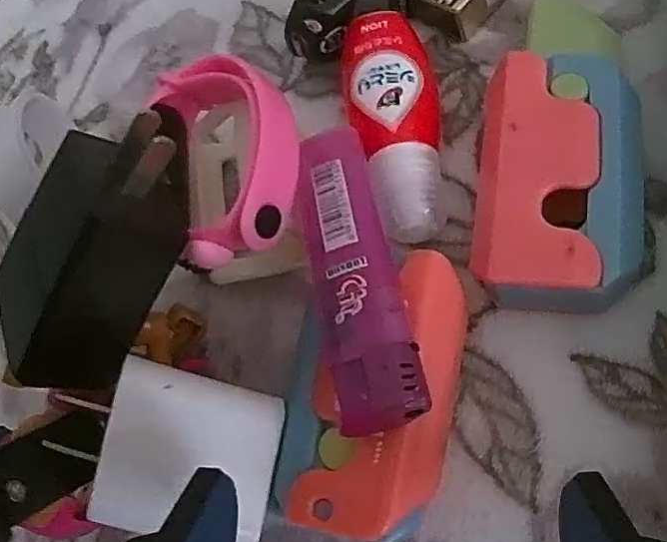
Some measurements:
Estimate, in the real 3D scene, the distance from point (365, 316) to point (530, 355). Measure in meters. It's about 0.046 m.
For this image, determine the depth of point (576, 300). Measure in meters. I'd estimate 0.137 m.
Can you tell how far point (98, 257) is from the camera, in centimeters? Approximately 12.9 cm.
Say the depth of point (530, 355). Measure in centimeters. 14.7 cm from the camera.
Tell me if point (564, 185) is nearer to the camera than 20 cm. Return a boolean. True
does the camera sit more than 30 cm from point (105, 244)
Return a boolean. False
